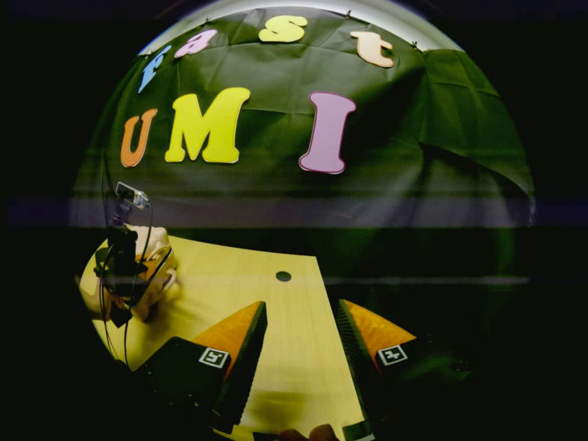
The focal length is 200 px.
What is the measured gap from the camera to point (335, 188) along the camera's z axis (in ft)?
2.45

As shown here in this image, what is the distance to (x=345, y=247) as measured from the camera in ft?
2.86

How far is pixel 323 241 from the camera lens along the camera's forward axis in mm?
845

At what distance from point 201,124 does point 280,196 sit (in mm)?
452

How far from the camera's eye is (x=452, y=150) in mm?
671

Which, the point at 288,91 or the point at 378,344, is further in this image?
the point at 288,91

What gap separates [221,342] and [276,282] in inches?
23.43

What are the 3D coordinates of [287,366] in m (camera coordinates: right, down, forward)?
(-0.016, 0.368, 0.337)

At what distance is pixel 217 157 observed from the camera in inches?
26.14

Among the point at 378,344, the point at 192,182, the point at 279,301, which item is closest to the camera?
the point at 378,344

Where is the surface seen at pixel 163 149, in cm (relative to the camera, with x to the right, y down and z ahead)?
(-55.6, -36.1, 68.1)

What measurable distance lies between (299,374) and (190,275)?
48.2 centimetres

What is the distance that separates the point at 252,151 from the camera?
2.153 feet

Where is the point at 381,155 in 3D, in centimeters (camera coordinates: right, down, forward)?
(34.4, -30.0, 71.4)

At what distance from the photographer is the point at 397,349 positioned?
0.207 feet

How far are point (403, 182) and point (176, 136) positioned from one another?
97.1 cm

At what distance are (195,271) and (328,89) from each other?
86.8 cm

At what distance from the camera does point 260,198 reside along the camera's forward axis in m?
0.74

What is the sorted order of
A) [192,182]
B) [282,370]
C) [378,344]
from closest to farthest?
[378,344], [282,370], [192,182]

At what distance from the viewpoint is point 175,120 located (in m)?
0.62

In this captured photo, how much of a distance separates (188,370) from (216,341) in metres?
0.03

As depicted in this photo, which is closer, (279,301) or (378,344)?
(378,344)
